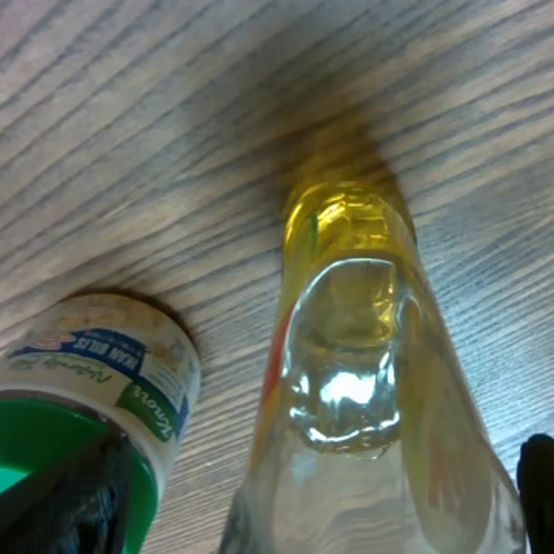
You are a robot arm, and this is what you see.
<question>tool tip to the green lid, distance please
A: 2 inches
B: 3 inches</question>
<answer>B: 3 inches</answer>
